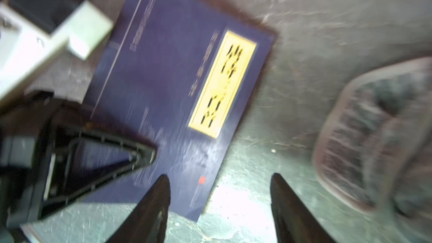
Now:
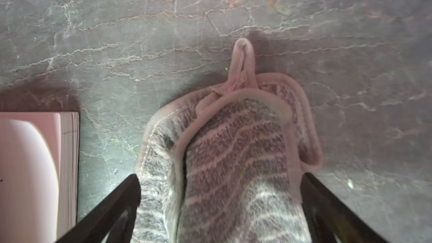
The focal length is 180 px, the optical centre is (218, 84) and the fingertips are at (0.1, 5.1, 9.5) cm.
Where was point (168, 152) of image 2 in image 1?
[380, 108]
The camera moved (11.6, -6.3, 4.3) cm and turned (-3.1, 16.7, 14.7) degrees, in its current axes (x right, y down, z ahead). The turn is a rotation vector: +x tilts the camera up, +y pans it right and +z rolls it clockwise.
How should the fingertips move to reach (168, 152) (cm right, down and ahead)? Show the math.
Match in image 1: (380, 108)
Lens distortion: small
Without the rotation = (380, 108) rotated by (3.1, -16.7, -14.7) degrees = (303, 66)
Disparity in x = 303 - 168 = 135 px
Pixels from centre = 303 - 218 = 85 px
Depth = (focal length * move right - pixels from centre * move ahead) / disparity = (180 * 11.6 - 85 * 4.3) / 135 = (2088 - 365.5) / 135 = 1722.5 / 135 = 12.8 cm
Right of the camera ~ -3.6 cm
Down from the camera ~ 4.5 cm
Offset = (right, down, depth) - fingertips = (-3.6, 4.5, 12.8) - (0.1, 5.1, 9.5) = (-3.7, -0.6, 3.3) cm
Between the fingers? no
